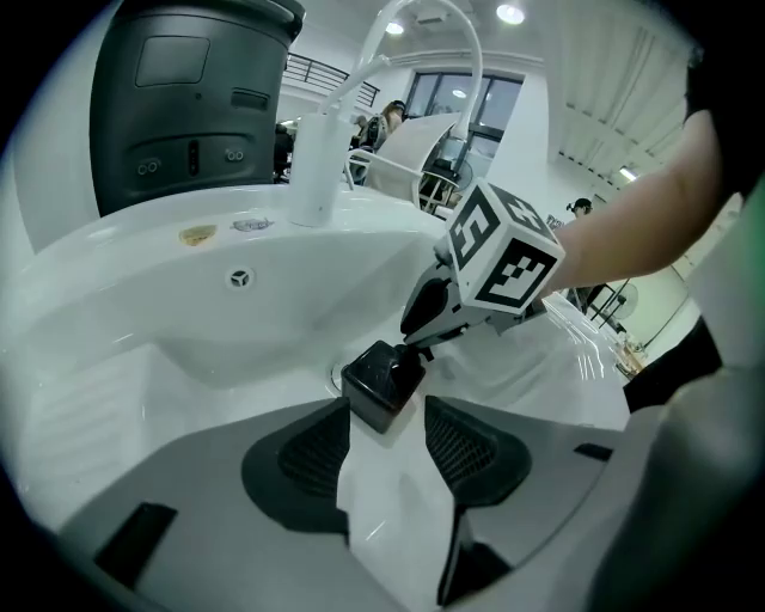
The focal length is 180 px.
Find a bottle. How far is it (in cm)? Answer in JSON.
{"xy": [384, 378], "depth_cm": 18.8}
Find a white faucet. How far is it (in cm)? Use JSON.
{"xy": [314, 166], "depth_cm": 14.0}
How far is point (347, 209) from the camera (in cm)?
24.3
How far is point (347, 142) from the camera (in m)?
0.142
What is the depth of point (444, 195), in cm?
234.0
